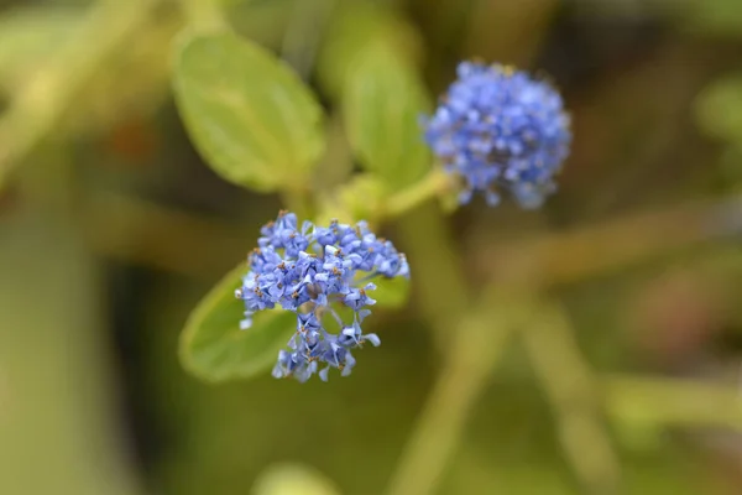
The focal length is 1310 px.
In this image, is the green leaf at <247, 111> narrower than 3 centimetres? yes
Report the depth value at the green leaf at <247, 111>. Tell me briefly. Roughly 17.6 centimetres.
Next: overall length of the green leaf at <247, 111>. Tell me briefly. I'd put the green leaf at <247, 111> at 2.5 centimetres.
